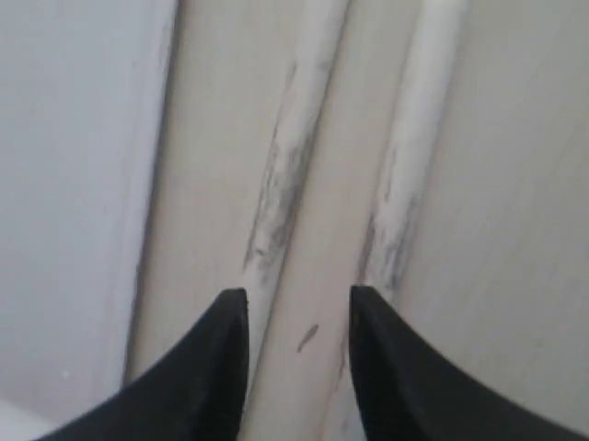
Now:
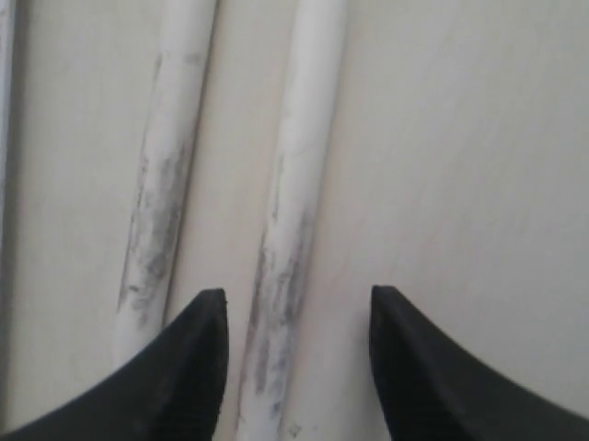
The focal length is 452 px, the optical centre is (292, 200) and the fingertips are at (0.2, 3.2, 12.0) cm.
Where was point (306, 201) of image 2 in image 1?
[414, 186]
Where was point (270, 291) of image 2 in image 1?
[377, 260]
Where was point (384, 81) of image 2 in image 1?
[490, 85]
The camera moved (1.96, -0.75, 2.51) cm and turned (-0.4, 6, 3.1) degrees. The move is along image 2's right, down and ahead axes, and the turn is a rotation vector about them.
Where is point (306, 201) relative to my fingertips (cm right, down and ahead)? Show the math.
Same point in image 1: (414, 186)
Lens distortion: small
With the camera's turn undone = (414, 186) rotated by (0.4, -6, -3.1) degrees = (363, 178)
Parallax in x = 363 - 306 = 57 px
Pixels from centre = 363 - 292 = 71 px
Depth = (focal length * move right - pixels from centre * move ahead) / parallax = (452 * 1.96 - 71 * 2.51) / 57 = (885.92 - 178.21) / 57 = 707.71 / 57 = 12.4 cm
Right of the camera = (x - centre x) * depth / focal length = (306 - 292) * 12.4 / 452 = 0.4 cm
Down from the camera = (y - centre y) * depth / focal length = (201 - 200) * 12.4 / 452 = 0.0 cm
Offset = (right, down, depth) - fingertips = (0.4, 0.0, 12.4) - (0.2, 3.2, 12.0) = (0.2, -3.2, 0.4) cm
Between the fingers? no
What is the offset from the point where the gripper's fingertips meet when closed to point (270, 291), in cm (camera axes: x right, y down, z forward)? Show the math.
Same point in image 1: (377, 260)
Lens distortion: small
With the camera's turn undone = (377, 260) rotated by (0.4, -6, -3.1) degrees = (332, 253)
Parallax in x = 332 - 270 = 62 px
Pixels from centre = 332 - 292 = 40 px
Depth = (focal length * move right - pixels from centre * move ahead) / parallax = (452 * 1.96 - 40 * 2.51) / 62 = (885.92 - 100.4) / 62 = 785.52 / 62 = 12.7 cm
Right of the camera = (x - centre x) * depth / focal length = (270 - 292) * 12.7 / 452 = -0.6 cm
Down from the camera = (y - centre y) * depth / focal length = (291 - 200) * 12.7 / 452 = 2.6 cm
Offset = (right, down, depth) - fingertips = (-0.6, 2.6, 12.7) - (0.2, 3.2, 12.0) = (-0.8, -0.6, 0.7) cm
Between the fingers? maybe
